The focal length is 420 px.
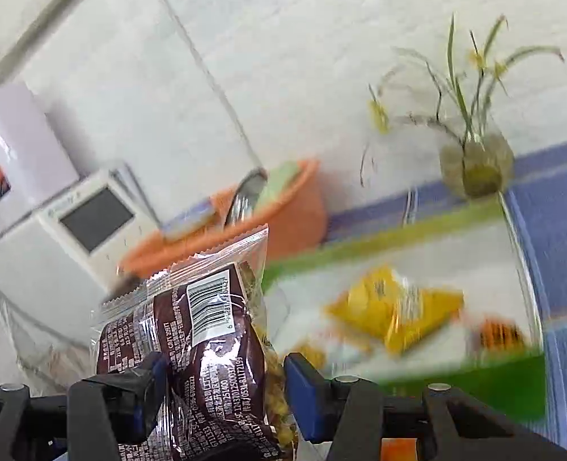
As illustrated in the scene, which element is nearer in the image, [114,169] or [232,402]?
[232,402]

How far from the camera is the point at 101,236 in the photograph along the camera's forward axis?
2.550 ft

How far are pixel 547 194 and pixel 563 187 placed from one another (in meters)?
0.026

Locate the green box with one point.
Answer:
[469, 388]

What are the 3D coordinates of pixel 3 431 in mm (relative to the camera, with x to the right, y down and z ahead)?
(-50, 36, 58)

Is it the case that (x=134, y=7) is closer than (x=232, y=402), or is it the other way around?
(x=232, y=402)

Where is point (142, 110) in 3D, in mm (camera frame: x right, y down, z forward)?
(-279, -247, 798)

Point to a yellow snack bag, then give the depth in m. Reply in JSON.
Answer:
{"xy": [395, 311], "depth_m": 0.345}

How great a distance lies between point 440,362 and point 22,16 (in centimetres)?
101.2

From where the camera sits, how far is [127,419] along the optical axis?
3.32 inches

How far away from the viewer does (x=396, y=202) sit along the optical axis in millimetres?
680

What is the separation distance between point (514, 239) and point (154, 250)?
567 mm

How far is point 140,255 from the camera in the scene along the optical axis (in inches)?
26.66

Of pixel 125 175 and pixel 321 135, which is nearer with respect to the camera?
pixel 321 135

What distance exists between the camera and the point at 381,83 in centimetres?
62.7

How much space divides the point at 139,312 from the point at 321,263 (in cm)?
32.1

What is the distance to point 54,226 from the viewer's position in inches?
27.99

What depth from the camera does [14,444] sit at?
5.6cm

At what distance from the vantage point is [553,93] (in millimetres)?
528
